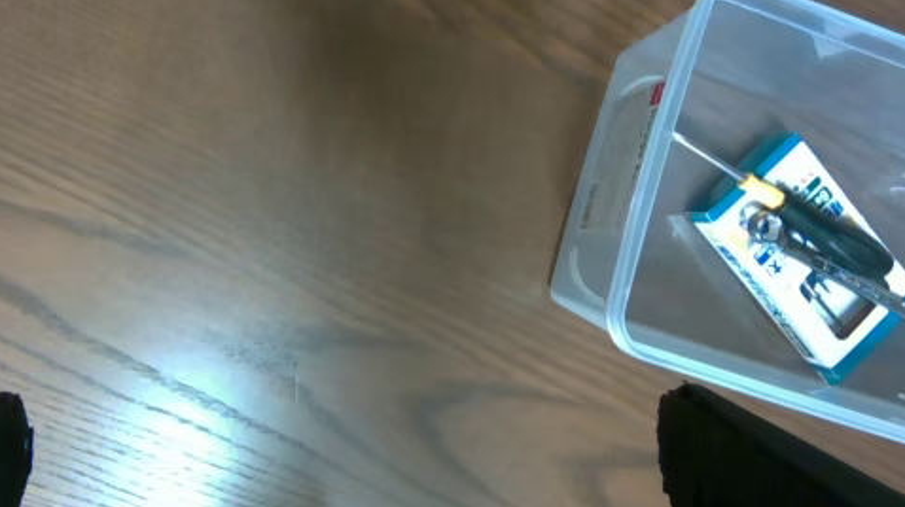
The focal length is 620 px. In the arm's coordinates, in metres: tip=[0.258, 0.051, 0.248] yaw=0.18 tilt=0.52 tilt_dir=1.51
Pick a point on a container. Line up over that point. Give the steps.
Container: at (765, 65)
Spot straight below the gripper: (299, 277)
Offset right in the picture ≈ 0.285 m
Offset up in the picture ≈ 0.134 m
Picture right, in the arm's axes = (cos(yaw), sin(yaw)) = (cos(0.18), sin(0.18)) = (0.984, 0.179)
Picture up, in the arm's axes = (-sin(yaw), cos(yaw)) = (-0.179, 0.984)
Move = offset right × picture right + offset up × picture up = 0.285 × (0.984, 0.179) + 0.134 × (-0.179, 0.984) = (0.256, 0.183) m
Goal = tip + move = (0.258, 0.051) + (0.256, 0.183) = (0.514, 0.234) m
Distance to move = √(0.256² + 0.183²) = 0.315 m
Lined up already (within 0.02 m)? 0.315 ≥ 0.02, so no
